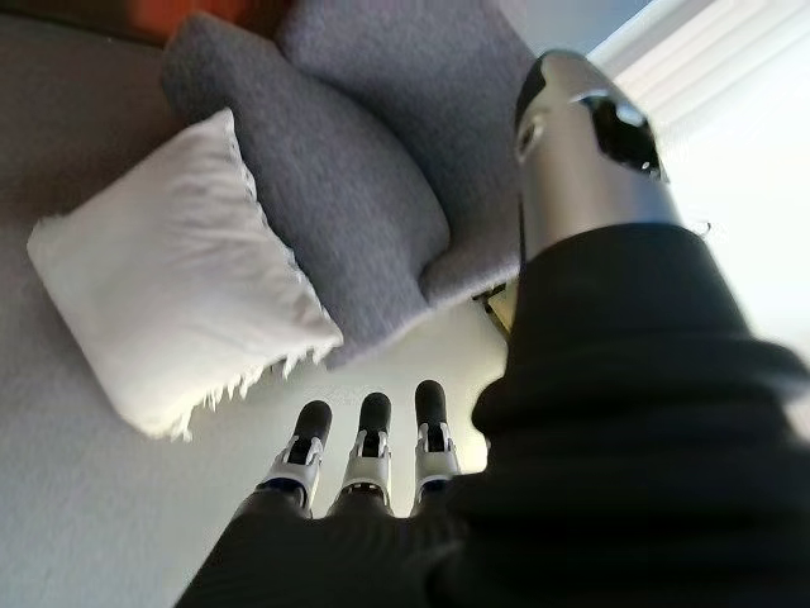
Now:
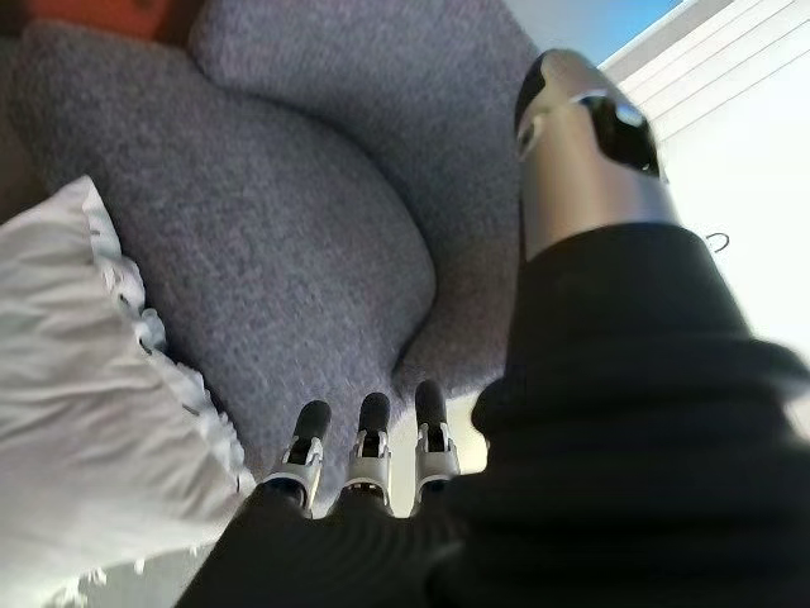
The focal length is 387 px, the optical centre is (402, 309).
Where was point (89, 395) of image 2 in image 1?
[235, 239]
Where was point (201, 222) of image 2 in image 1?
[295, 147]
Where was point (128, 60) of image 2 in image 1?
[244, 42]
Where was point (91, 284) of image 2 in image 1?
[234, 174]
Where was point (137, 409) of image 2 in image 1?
[262, 253]
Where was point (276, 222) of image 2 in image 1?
[339, 158]
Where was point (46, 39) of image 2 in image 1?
[198, 23]
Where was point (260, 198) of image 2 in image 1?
[329, 141]
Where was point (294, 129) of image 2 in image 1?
[344, 104]
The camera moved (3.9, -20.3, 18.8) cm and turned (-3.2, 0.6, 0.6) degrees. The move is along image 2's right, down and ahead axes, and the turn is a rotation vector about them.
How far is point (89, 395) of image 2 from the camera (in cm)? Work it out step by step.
In image 1: (235, 239)
Lens distortion: small
With the camera's turn undone = (235, 239) rotated by (3.2, -0.6, -0.6) degrees = (227, 218)
Shift in y = 218 - 395 = -177 px
Pixels from centre = 218 - 309 = -91 px
Depth = (focal length * move down - pixels from centre * move ahead) / shift = (387 * (-20.3) - (-91) * 18.8) / (-177) = (-7856.1 - (-1710.8)) / (-177) = -6145.3 / (-177) = 34.7 cm
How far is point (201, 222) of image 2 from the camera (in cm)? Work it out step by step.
In image 1: (295, 147)
Lens distortion: small
With the camera's turn undone = (295, 147) rotated by (3.2, -0.6, -0.6) degrees = (286, 122)
Shift in y = 122 - 222 = -100 px
Pixels from centre = 122 - 309 = -187 px
Depth = (focal length * move down - pixels from centre * move ahead) / shift = (387 * (-20.3) - (-187) * 18.8) / (-100) = (-7856.1 - (-3515.6)) / (-100) = -4340.5 / (-100) = 43.4 cm
